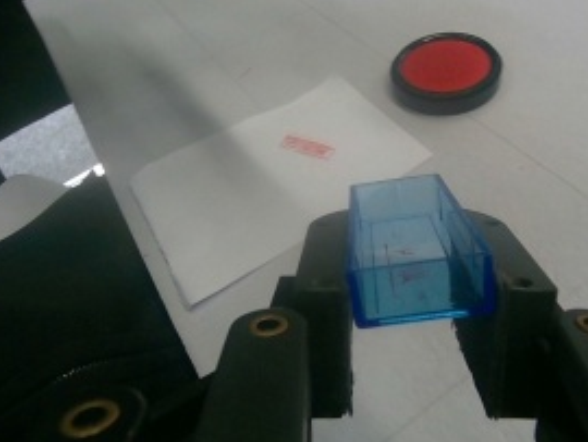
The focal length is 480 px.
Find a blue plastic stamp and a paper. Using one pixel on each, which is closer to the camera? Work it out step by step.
Blue plastic stamp: pixel (410, 277), depth ≈ 8.1 cm
Paper: pixel (231, 197), depth ≈ 27.2 cm
Compare the depths: 8.1 < 27.2
Answer: blue plastic stamp
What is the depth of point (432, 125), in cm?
28.3
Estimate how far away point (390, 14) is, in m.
0.36
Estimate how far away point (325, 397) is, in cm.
7.9
